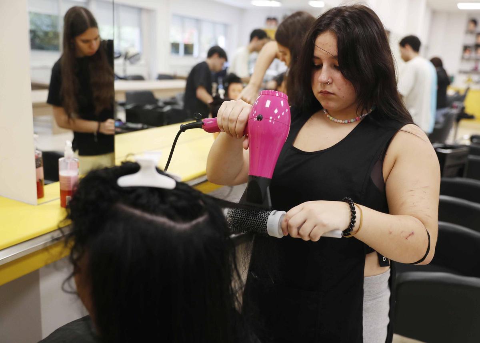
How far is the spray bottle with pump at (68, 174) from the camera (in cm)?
142.7
